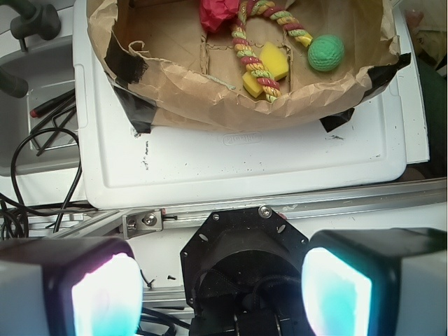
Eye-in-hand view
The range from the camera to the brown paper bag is six inches.
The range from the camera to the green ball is ten inches.
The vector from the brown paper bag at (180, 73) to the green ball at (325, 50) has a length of seven inches.
